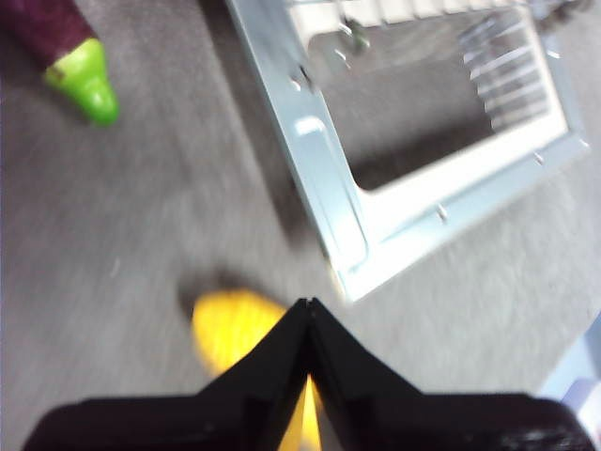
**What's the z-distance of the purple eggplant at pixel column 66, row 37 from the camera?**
16.8cm

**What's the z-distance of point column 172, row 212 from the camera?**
20.9cm

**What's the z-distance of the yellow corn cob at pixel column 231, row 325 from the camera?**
18.8cm

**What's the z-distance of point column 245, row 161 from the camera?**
23.4cm

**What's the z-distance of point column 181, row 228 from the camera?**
21.1cm

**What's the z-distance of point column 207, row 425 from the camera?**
5.3cm

